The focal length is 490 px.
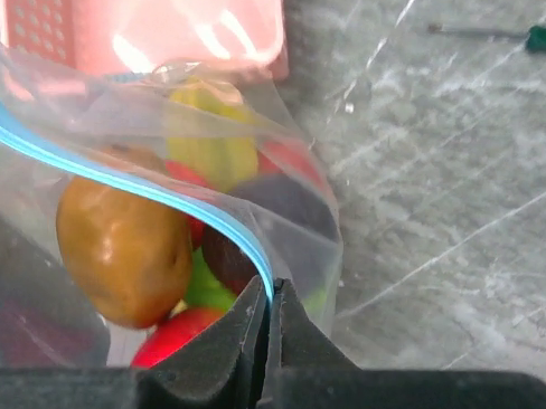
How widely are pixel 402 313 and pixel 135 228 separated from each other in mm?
252

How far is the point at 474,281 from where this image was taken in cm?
37.1

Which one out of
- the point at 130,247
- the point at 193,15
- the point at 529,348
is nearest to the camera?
the point at 130,247

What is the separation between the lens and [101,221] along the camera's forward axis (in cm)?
20.0

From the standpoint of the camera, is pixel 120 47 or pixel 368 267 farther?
pixel 120 47

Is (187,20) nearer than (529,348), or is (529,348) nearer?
(529,348)

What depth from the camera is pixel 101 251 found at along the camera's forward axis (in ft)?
0.654

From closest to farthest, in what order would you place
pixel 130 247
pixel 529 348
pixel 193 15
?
pixel 130 247
pixel 529 348
pixel 193 15

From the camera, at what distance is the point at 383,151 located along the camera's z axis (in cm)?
38.9

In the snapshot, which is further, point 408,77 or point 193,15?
point 193,15

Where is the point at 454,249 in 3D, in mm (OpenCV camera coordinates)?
(143, 36, 375)

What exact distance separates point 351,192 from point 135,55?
22.2 cm

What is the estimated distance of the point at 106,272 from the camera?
20.0cm

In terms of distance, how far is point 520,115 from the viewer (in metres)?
0.370

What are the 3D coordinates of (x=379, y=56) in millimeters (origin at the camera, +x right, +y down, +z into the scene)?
(86, -119, 393)

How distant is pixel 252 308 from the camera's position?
110mm

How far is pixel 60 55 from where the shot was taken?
16.63 inches

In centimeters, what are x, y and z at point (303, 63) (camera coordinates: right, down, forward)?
(2.6, -11.7, 40.5)

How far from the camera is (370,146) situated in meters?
0.392

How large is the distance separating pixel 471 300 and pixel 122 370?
1.251 ft

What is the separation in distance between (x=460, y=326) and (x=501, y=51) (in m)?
0.217

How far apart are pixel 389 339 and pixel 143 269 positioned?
24.6 cm

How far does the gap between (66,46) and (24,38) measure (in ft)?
0.170
